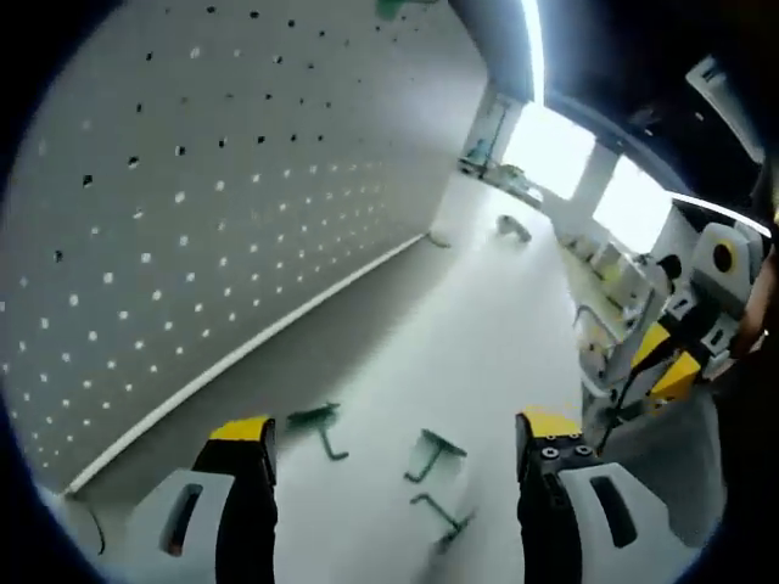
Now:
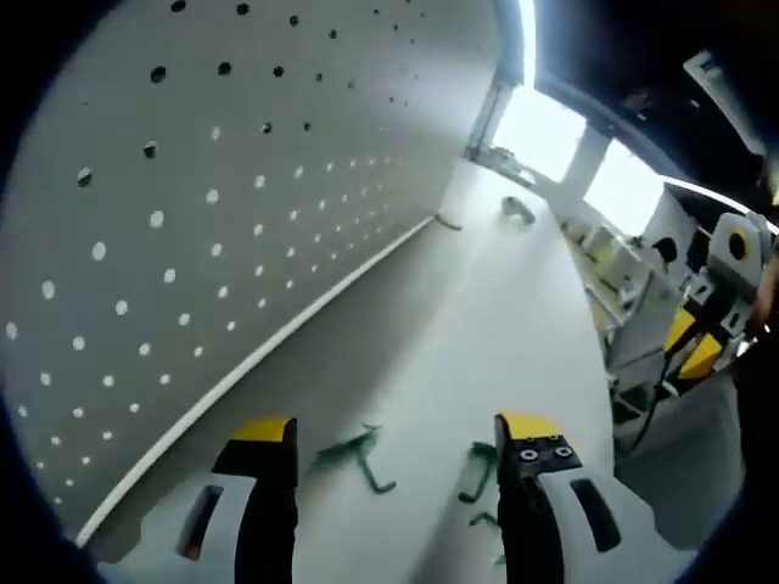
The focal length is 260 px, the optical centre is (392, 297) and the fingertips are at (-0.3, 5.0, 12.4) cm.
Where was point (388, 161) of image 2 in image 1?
[378, 177]
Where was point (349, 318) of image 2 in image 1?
[328, 322]
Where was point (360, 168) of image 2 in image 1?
[349, 183]
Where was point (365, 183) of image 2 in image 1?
[353, 198]
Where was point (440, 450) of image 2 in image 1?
[394, 435]
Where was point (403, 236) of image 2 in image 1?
[388, 253]
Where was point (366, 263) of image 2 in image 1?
[348, 278]
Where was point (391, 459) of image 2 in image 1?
[348, 435]
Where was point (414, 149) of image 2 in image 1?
[406, 165]
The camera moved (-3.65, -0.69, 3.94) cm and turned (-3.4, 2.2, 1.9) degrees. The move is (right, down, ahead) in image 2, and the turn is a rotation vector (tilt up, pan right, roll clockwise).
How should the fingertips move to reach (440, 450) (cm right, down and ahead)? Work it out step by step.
Same point in image 1: (394, 435)
Lens distortion: too large to triangulate
Estimated depth ≈ 15.6 cm
Right of the camera ≈ 3.3 cm
Down from the camera ≈ 10.7 cm
Offset = (right, down, depth) − fingertips = (3.3, 10.7, 15.6) − (-0.3, 5.0, 12.4) = (3.6, 5.7, 3.2) cm
Is that point where the fingertips would close? no
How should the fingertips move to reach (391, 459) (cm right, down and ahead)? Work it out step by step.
Same point in image 1: (348, 435)
Lens distortion: too large to triangulate
Estimated depth ≈ 14.5 cm
Right of the camera ≈ -0.1 cm
Down from the camera ≈ 10.5 cm
Offset = (right, down, depth) − fingertips = (-0.1, 10.5, 14.5) − (-0.3, 5.0, 12.4) = (0.2, 5.5, 2.1) cm
Is that point where the fingertips would close? no
